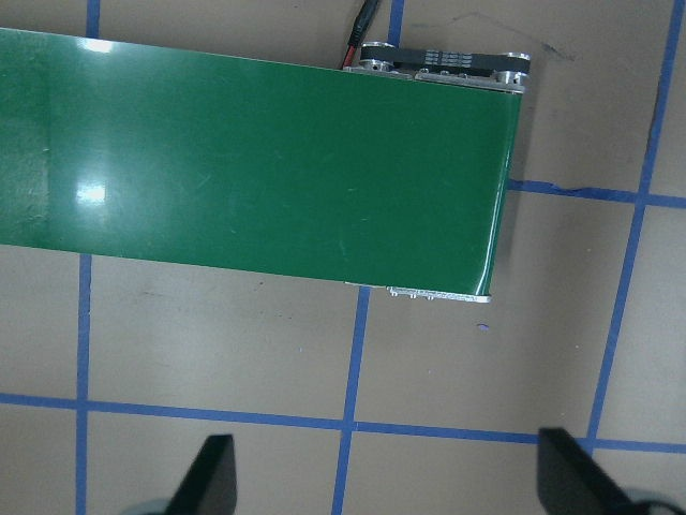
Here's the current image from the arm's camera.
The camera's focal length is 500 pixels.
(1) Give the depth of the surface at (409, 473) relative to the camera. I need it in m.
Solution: About 0.479 m.
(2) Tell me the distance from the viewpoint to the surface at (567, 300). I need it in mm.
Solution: Roughly 454 mm.
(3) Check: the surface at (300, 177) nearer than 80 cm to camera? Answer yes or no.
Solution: yes
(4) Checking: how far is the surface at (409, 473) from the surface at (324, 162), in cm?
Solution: Around 31.3 cm, point to point.
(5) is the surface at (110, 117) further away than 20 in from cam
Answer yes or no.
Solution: no
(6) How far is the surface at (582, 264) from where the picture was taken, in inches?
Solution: I'd say 17.6 in.
